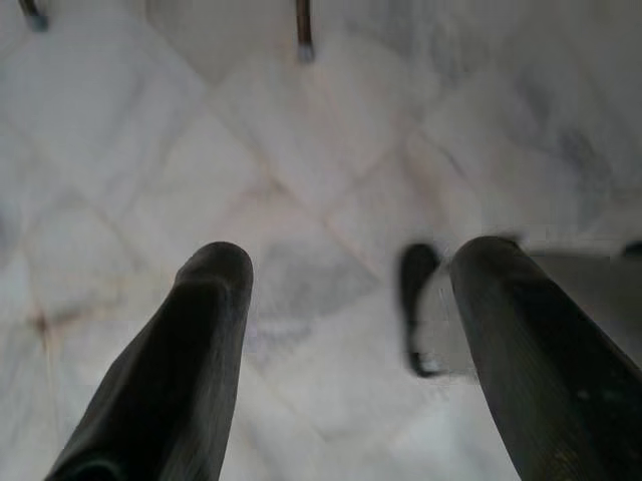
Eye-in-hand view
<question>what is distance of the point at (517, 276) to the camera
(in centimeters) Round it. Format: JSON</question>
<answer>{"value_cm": 8}</answer>
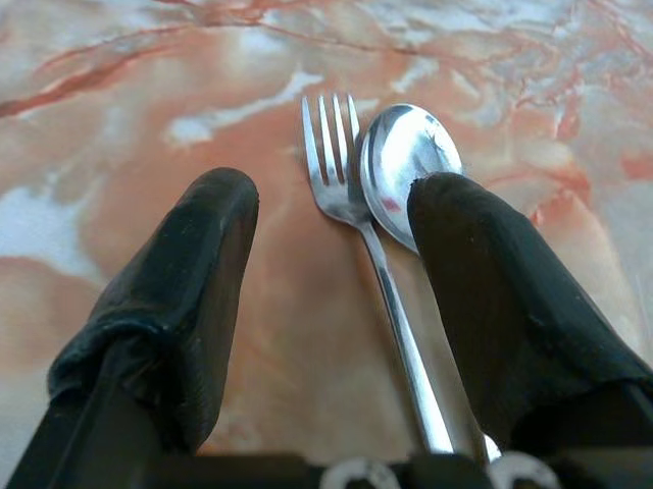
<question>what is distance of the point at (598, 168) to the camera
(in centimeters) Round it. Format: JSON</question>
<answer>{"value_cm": 19}</answer>
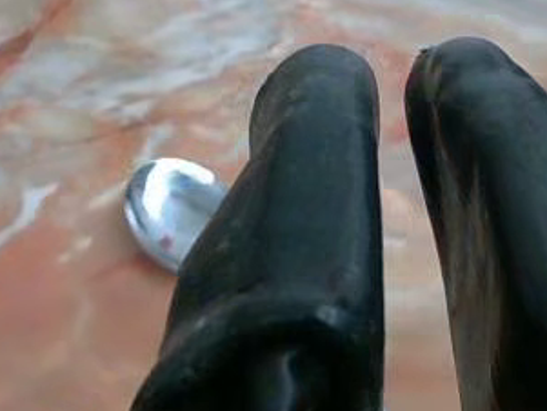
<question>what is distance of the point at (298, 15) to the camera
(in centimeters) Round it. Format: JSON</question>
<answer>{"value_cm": 48}</answer>
